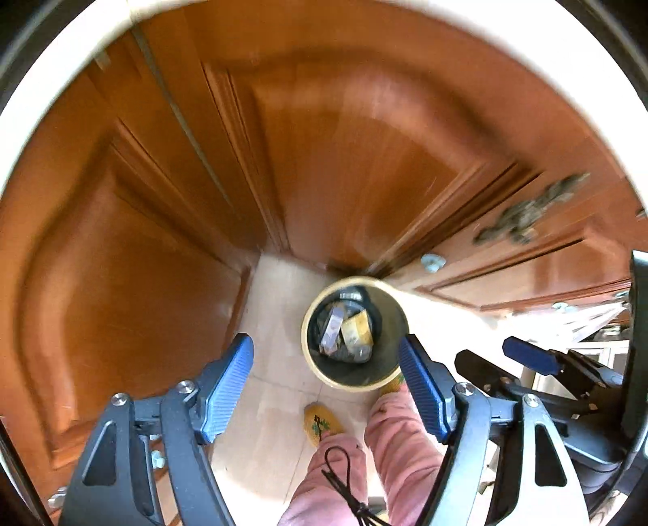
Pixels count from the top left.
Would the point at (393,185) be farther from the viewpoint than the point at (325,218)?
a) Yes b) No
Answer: b
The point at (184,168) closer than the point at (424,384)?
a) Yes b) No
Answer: b
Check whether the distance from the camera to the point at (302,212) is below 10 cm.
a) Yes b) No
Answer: b
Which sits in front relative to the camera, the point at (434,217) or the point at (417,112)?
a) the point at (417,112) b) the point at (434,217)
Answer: a
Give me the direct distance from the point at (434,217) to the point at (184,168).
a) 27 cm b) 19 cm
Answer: a
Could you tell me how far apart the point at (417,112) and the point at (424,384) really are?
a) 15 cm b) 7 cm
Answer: a
